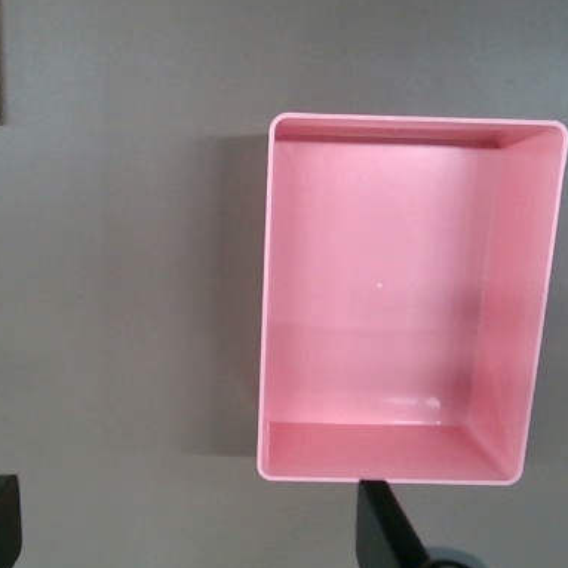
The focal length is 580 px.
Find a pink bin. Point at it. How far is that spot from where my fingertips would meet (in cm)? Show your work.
Where the fingertips would meet: pixel (194, 490), depth ≈ 16.4 cm
Pink bin: pixel (407, 295), depth ≈ 58.5 cm
Ahead = object depth − fingertip depth = 58.5 − 16.4 = 42.1 cm
Right of the fingertips ≈ 18.9 cm
Down from the fingertips ≈ -4.5 cm
Distance = √(ahead² + right² + down²) = √(42.1² + 18.9² + (-4.5)²) = 46.4 cm
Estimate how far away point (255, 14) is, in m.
0.53
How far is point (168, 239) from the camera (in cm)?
57.5
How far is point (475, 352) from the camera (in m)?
0.60
